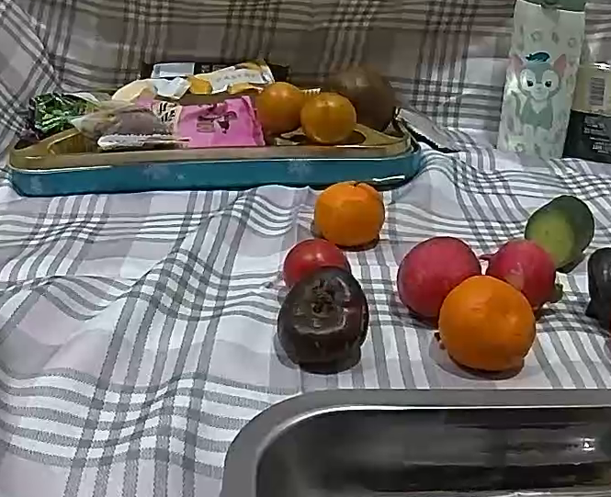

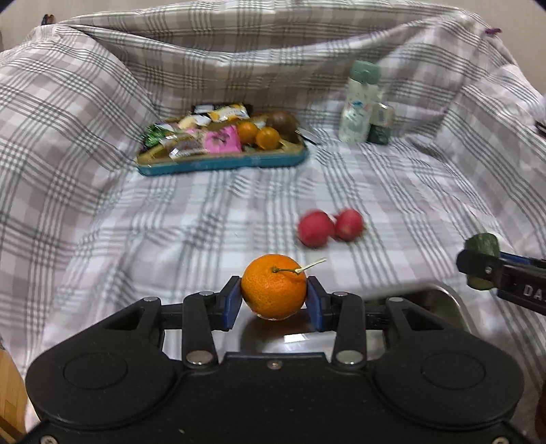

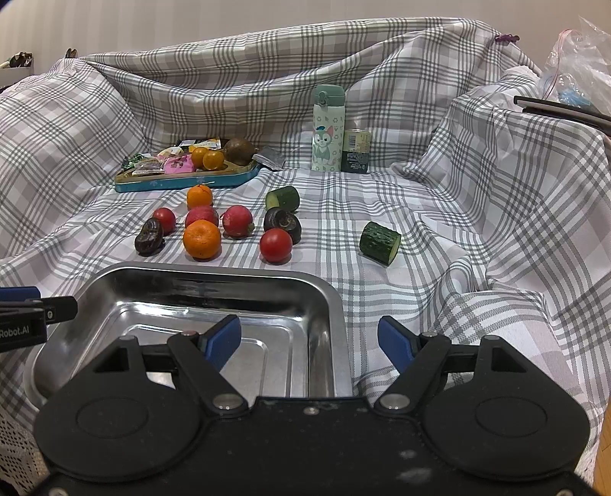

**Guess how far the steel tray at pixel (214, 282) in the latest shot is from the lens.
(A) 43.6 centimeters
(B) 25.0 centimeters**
(B) 25.0 centimeters

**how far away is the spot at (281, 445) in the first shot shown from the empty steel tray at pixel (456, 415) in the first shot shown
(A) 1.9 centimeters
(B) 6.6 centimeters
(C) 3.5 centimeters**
(B) 6.6 centimeters

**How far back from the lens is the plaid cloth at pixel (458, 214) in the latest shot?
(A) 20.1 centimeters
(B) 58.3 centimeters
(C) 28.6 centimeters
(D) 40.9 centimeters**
(D) 40.9 centimeters

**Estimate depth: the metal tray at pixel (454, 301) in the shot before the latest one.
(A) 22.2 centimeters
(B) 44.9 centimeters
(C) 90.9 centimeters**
(A) 22.2 centimeters

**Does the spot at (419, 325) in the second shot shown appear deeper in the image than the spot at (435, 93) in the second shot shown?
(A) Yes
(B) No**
(B) No

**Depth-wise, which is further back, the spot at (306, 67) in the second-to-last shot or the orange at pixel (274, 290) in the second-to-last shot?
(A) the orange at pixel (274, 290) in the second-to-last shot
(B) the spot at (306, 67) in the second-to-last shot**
(B) the spot at (306, 67) in the second-to-last shot

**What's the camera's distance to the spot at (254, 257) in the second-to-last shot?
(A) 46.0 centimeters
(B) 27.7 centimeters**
(B) 27.7 centimeters

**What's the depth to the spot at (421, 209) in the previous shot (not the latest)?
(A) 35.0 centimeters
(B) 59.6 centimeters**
(A) 35.0 centimeters

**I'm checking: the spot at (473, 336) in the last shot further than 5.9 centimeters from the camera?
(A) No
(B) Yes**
(B) Yes

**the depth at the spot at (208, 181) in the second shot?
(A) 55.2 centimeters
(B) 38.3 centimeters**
(B) 38.3 centimeters

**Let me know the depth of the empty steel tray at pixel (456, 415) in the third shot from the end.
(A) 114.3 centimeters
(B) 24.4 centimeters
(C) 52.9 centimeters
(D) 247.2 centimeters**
(B) 24.4 centimeters

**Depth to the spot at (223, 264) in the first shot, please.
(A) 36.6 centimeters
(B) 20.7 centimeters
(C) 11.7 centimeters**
(A) 36.6 centimeters

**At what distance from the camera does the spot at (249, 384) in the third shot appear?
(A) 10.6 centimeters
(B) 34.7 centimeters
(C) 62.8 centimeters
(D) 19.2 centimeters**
(D) 19.2 centimeters

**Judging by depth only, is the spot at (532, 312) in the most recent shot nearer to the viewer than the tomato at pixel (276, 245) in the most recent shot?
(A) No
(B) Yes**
(B) Yes

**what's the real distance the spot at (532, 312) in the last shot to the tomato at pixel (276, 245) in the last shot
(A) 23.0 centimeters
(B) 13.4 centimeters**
(A) 23.0 centimeters

